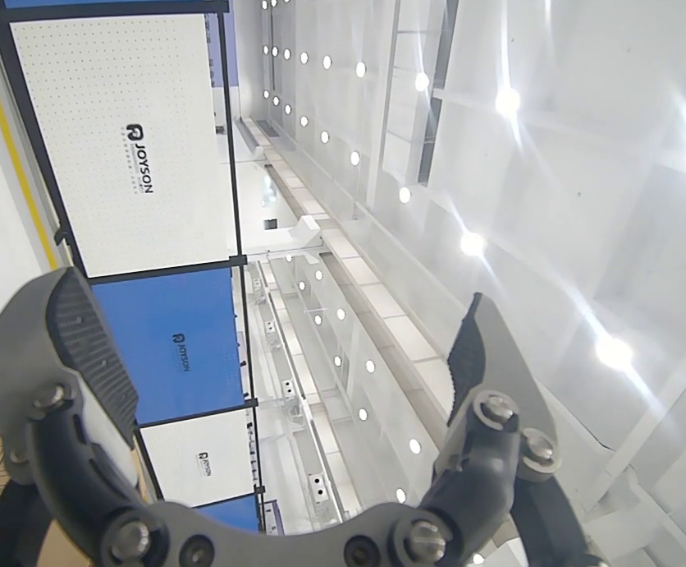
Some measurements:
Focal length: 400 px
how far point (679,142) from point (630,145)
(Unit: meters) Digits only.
0.64
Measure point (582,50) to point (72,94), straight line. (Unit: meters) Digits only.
7.07
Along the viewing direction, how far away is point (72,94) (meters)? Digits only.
1.82
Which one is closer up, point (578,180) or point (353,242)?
point (578,180)
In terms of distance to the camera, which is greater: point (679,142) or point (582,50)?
point (582,50)
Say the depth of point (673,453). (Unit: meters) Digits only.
6.46
